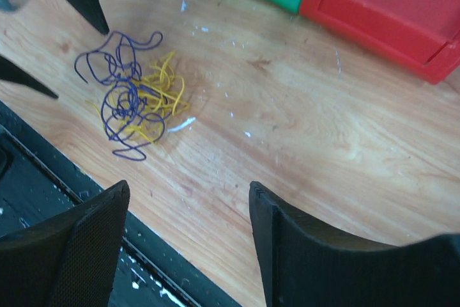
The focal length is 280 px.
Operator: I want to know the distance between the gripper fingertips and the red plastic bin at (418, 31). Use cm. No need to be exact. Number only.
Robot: 19
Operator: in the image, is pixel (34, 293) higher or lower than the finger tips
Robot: lower
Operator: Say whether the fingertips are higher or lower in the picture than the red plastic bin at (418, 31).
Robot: lower
